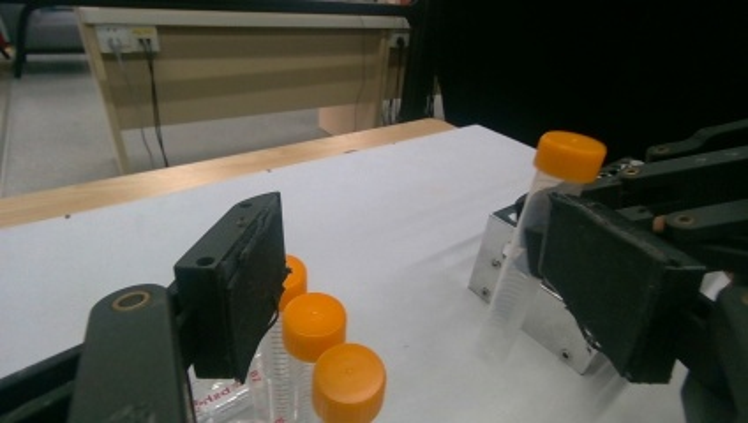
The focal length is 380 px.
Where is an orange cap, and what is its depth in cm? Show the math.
Position in the image: (350, 381)
Edges: (313, 383), (385, 383)
Span in the image = 385 - 313 = 72 px
Real span ≈ 2.0 cm
Depth = focal length · real span / span in the image = 380 · 2.0 / 72 = 10.6 cm
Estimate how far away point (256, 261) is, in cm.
8.2
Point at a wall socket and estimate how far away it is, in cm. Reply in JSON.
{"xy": [120, 37], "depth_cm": 125.4}
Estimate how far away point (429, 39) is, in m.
1.492
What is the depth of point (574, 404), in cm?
23.7
